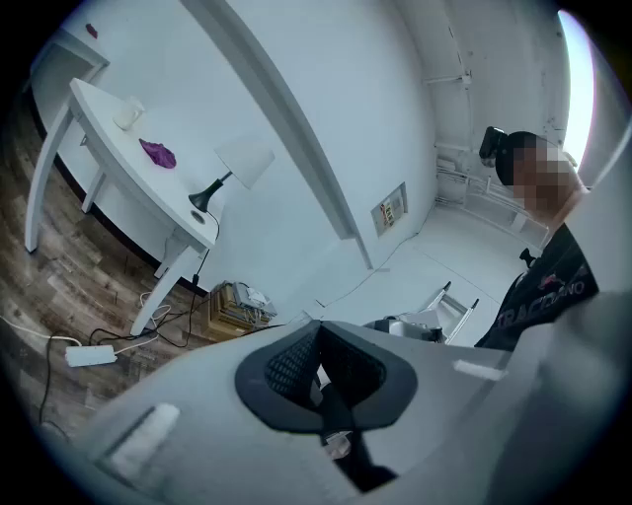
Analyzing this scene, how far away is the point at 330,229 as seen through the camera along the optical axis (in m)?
1.376

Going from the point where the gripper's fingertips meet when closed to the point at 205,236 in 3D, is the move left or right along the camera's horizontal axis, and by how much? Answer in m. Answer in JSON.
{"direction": "left", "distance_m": 0.365}

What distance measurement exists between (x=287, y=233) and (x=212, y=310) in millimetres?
826

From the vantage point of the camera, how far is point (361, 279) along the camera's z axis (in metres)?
1.897

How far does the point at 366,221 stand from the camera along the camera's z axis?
1.369 m

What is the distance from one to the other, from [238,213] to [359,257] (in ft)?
4.413

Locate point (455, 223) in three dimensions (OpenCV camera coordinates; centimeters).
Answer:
(203.3, -37.5, 175.1)

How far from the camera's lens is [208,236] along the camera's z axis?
0.424 meters

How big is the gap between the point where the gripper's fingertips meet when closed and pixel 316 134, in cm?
101.5

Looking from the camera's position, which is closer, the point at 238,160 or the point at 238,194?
the point at 238,160

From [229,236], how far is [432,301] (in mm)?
2059

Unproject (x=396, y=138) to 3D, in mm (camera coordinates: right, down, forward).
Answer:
(702, -999, 1084)

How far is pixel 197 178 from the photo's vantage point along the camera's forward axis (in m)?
0.683

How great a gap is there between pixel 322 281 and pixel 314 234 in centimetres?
57.7

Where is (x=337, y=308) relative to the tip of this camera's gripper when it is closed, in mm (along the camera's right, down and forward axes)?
(219, 691, 1668)

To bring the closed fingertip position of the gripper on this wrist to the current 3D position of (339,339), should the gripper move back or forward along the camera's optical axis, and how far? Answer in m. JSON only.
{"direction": "back", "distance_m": 0.028}

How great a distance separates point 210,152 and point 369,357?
108.6 centimetres

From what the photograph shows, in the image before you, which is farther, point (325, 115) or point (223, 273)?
point (223, 273)

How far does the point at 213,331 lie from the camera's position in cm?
84.7

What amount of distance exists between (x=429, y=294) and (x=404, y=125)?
1.791 metres

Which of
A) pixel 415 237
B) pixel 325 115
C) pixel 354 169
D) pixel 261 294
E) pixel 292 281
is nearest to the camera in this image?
pixel 325 115

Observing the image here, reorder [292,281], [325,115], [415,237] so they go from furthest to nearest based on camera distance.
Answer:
[415,237] > [292,281] > [325,115]

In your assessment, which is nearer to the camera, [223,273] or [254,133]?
[254,133]

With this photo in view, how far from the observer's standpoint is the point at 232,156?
0.421 metres

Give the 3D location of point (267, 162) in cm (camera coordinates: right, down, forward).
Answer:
(-20.5, -34.2, 52.6)

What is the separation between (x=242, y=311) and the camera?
98.8cm

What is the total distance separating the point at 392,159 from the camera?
46.30 inches
